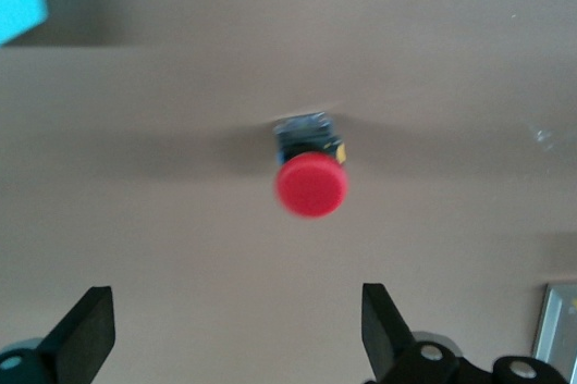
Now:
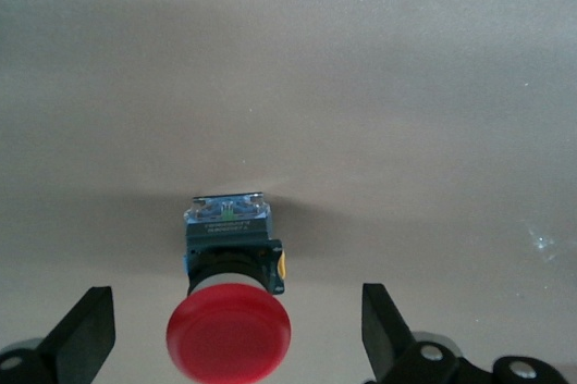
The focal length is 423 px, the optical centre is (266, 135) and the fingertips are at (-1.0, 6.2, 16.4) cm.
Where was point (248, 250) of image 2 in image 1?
[317, 145]
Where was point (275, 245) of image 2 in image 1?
[335, 140]
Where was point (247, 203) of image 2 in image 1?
[315, 120]
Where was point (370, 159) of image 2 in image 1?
[400, 82]
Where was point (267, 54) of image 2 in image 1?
[319, 17]
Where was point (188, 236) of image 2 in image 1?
[278, 140]
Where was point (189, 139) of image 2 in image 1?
[272, 80]
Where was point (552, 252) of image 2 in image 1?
[550, 143]
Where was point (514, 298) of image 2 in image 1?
[522, 180]
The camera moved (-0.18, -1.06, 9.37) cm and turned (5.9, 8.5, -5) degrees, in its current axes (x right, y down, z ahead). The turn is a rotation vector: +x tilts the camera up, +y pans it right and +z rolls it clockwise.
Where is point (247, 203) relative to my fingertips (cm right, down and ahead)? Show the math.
Same point in image 1: (315, 120)
Lens distortion: small
Corrected for the turn = (315, 120) rotated by (-5.9, -8.5, 5) degrees = (251, 165)
Shift in y = 165 − 203 = -38 px
Pixels from centre = 165 − 135 = 30 px
Depth = (focal length × move down − pixels from centre × move ahead) ÷ shift = (423 × (-1.06) − 30 × 9.37) ÷ (-38) = (-448.38 − 281.1) ÷ (-38) = -729.48 ÷ (-38) = 19.2 cm
Right of the camera = (x − centre x) × depth ÷ focal length = (247 − 266) × 19.2 ÷ 423 = -0.9 cm
Down from the camera = (y − centre y) × depth ÷ focal length = (203 − 135) × 19.2 ÷ 423 = 3.1 cm
Offset = (right, down, depth) − fingertips = (-0.9, 3.1, 19.2) − (-1.0, 6.2, 16.4) = (0.1, -3.1, 2.8) cm
Would the fingertips close on that exact spot? no
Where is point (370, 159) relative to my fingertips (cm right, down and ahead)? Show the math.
Same point in image 1: (400, 82)
Lens distortion: small
Corrected for the turn = (400, 82) rotated by (-5.9, -8.5, 5) degrees = (335, 136)
Shift in x = 335 − 370 = -35 px
Pixels from centre = 335 − 266 = 69 px
Depth = (focal length × move right − pixels from centre × move ahead) ÷ shift = (423 × (-0.18) − 69 × 9.37) ÷ (-35) = (-76.14 − 646.53) ÷ (-35) = -722.67 ÷ (-35) = 20.6 cm
Right of the camera = (x − centre x) × depth ÷ focal length = (370 − 266) × 20.6 ÷ 423 = 5.1 cm
Down from the camera = (y − centre y) × depth ÷ focal length = (159 − 135) × 20.6 ÷ 423 = 1.2 cm
Offset = (right, down, depth) − fingertips = (5.1, 1.2, 20.6) − (-1.0, 6.2, 16.4) = (6.1, -5.0, 4.2) cm
Would the fingertips close on that exact spot? no
